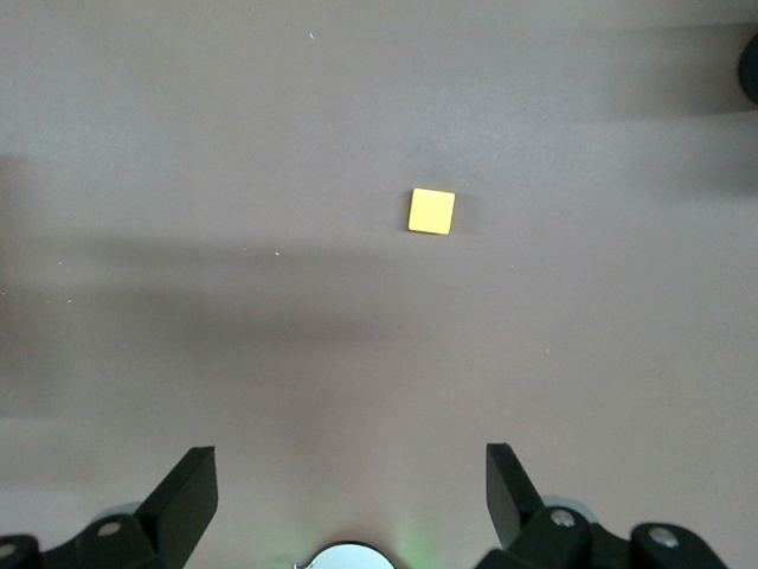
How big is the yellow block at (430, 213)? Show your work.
Real size ≈ 5.1 cm
Edge pixels: (428, 232), (434, 190)
Apparent size = sqrt((434 - 428)^2 + (232 - 190)^2) = 42 px
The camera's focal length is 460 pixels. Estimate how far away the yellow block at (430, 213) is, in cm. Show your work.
Distance = focal length * real size / apparent size = 460 * 5.1 / 42 = 55.9 cm
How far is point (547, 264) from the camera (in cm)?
60.6
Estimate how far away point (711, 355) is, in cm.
61.9
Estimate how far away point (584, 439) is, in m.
0.658
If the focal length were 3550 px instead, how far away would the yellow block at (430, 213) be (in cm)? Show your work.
Distance = focal length * real size / apparent size = 3550 * 5.1 / 42 = 431.1 cm
